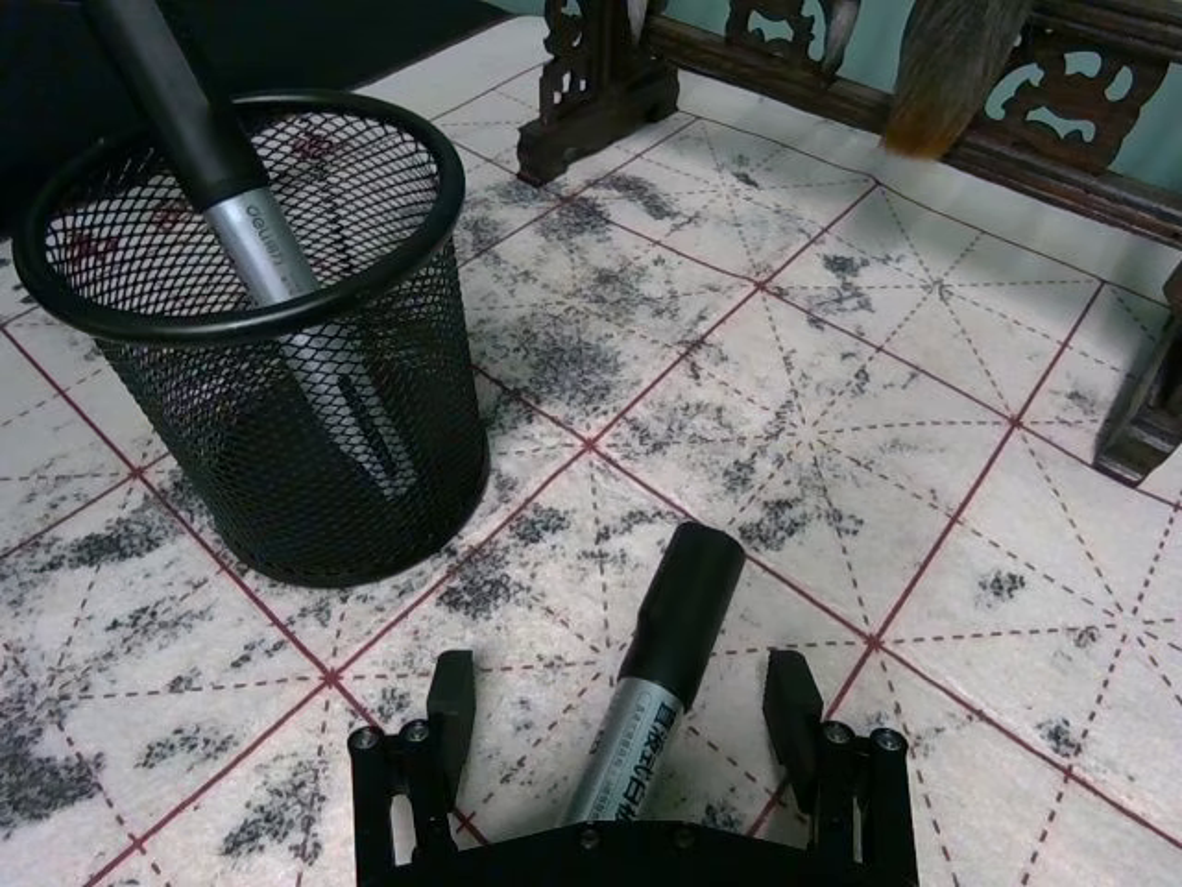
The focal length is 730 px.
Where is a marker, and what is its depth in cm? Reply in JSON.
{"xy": [678, 619], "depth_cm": 17.7}
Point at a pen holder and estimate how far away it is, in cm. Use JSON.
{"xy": [318, 416], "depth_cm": 15.2}
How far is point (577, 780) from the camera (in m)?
0.169
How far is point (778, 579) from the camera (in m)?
0.202
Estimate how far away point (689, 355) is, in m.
0.258
